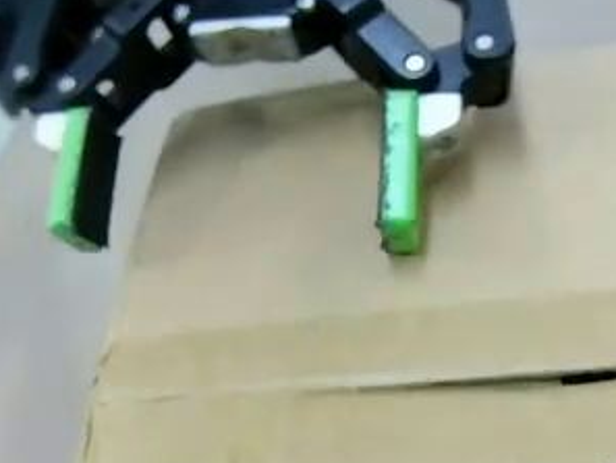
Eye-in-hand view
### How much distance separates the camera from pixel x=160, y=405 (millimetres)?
168 mm

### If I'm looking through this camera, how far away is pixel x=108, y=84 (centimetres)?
21.3 cm

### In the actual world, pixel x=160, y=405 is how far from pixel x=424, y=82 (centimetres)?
10.1 cm

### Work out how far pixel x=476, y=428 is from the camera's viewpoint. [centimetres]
14.5 cm

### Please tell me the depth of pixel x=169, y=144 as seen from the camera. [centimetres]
23.5 cm

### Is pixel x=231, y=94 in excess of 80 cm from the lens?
No

